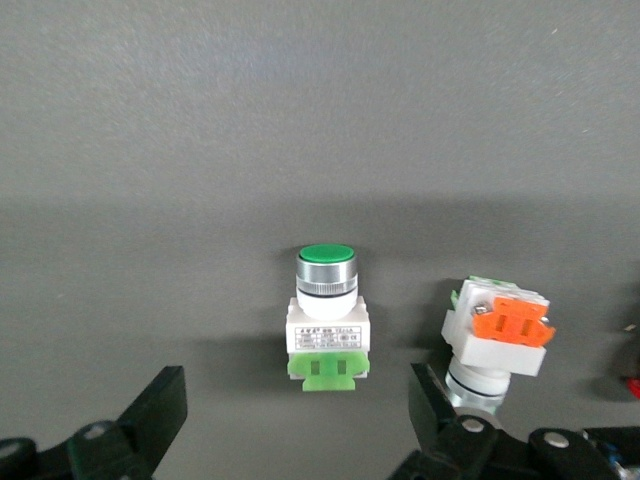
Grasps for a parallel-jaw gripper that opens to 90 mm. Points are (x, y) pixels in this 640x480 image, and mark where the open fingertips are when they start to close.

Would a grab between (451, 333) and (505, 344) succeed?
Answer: No

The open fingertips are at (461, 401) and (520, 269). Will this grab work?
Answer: Yes

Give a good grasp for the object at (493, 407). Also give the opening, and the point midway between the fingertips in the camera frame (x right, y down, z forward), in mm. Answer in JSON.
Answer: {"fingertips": [[408, 302], [555, 347]], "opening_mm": 81, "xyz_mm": [80, 40, 192]}

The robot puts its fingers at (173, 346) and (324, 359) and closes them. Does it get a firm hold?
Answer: No

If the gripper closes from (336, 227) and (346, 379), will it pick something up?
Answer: Yes

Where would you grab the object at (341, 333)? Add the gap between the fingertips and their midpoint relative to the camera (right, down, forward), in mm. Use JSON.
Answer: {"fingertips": [[266, 309], [387, 307]], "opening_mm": 58, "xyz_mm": [2, 31, 188]}

